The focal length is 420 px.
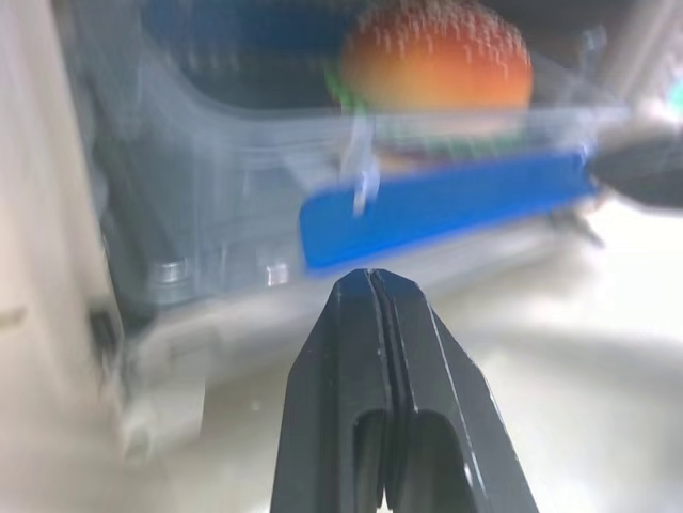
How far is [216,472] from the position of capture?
12.4 cm

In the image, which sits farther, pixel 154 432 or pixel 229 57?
pixel 229 57

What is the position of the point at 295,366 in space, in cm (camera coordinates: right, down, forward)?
(-0.8, 1.8, 6.9)

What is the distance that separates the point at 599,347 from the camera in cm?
19.8

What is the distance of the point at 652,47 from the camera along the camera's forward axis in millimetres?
213

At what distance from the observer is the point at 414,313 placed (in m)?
0.074

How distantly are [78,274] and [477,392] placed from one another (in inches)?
4.00

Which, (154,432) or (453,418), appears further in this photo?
(154,432)

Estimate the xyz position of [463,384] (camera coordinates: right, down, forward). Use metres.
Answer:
(0.019, 0.019, 0.064)

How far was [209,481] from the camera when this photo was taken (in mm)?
122

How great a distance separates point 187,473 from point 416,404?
0.095 meters

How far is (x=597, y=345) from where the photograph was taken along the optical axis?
0.650ft

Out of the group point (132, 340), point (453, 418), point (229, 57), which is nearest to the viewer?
point (453, 418)

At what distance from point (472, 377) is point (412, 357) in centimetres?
1.0

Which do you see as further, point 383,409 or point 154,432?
point 154,432

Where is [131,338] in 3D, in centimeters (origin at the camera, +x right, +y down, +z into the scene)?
(-5.9, 2.3, 11.8)

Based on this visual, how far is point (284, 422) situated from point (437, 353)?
2.6cm

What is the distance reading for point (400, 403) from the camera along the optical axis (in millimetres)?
60

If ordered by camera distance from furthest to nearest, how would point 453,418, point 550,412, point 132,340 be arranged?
point 550,412 > point 132,340 > point 453,418

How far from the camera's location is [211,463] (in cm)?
12.5

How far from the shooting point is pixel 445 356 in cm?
6.7

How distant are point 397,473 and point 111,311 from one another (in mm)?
91

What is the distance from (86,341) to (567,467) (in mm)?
163
